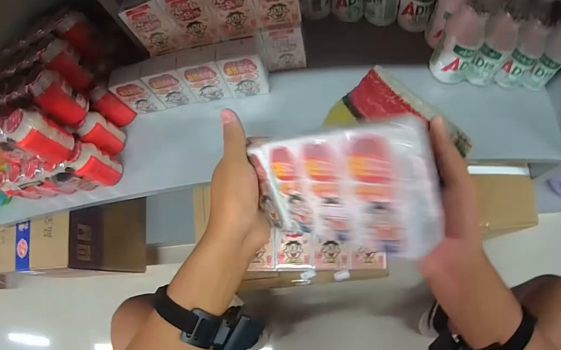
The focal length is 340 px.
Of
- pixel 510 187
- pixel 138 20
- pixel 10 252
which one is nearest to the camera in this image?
pixel 138 20

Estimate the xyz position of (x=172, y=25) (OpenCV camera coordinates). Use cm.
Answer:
(-12.5, -18.4, 35.7)

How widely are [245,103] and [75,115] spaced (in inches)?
8.96

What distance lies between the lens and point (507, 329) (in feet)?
0.732

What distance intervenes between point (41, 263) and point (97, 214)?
17.3cm

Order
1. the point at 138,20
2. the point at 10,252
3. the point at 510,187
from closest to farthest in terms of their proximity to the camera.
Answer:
the point at 138,20, the point at 510,187, the point at 10,252

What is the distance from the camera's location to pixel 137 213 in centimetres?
85.2

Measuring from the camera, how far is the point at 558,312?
25.5 cm

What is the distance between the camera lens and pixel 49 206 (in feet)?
1.544

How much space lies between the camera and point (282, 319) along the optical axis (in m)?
0.854

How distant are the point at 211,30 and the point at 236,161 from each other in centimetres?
18.1

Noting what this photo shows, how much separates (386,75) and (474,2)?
17.9cm

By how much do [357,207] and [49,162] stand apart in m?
0.384

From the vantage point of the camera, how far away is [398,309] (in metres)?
0.790

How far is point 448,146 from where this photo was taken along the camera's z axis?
249 millimetres

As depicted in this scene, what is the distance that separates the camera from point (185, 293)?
28.4 centimetres

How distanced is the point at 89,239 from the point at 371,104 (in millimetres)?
611

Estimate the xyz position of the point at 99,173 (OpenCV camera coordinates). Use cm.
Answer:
(-24.5, -1.2, 40.8)

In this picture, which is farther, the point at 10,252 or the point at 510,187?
the point at 10,252

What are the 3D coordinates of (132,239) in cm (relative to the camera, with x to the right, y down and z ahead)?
(-38.3, 15.2, 79.0)

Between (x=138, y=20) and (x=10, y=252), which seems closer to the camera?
(x=138, y=20)

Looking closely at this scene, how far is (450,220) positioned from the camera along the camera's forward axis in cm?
24.0

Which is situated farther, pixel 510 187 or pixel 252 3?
pixel 510 187
